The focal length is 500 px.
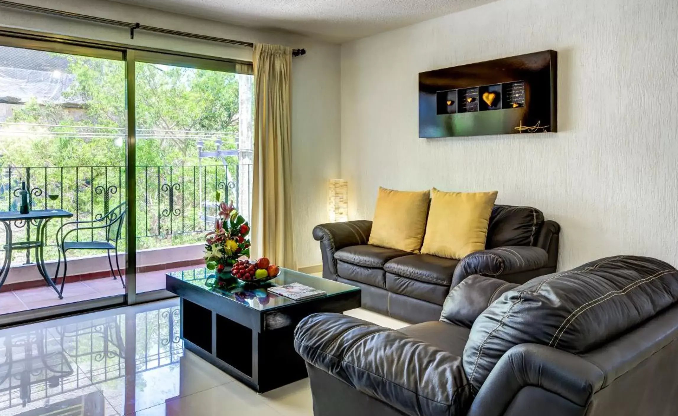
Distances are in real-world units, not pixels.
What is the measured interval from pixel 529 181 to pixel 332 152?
2.24m

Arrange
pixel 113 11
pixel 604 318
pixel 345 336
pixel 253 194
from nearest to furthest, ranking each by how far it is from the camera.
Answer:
pixel 604 318 → pixel 345 336 → pixel 113 11 → pixel 253 194

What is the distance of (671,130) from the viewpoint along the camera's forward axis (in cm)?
334

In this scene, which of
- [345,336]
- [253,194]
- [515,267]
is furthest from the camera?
[253,194]

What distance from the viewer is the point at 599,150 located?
3.68 m

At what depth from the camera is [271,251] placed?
4932mm

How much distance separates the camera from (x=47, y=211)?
422 cm

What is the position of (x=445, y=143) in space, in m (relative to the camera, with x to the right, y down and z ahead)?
(0.96, -0.60, 4.65)

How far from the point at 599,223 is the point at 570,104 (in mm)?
893

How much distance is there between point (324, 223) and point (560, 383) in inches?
152

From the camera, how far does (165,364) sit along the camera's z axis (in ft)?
9.94

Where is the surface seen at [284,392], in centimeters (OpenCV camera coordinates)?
(-29, 98, 271)

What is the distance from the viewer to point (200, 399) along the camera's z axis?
259cm

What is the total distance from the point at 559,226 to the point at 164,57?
355 centimetres

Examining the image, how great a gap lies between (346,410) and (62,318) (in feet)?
10.00

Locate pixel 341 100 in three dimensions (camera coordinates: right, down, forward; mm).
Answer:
(19, -1225, 5686)

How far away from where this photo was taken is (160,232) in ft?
15.7

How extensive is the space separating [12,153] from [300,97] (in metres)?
2.73

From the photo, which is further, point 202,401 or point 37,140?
point 37,140

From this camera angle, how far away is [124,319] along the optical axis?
390 centimetres

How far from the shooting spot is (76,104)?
4164mm

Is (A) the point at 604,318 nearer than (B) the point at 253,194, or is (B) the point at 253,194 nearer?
(A) the point at 604,318

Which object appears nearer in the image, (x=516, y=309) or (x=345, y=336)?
(x=516, y=309)
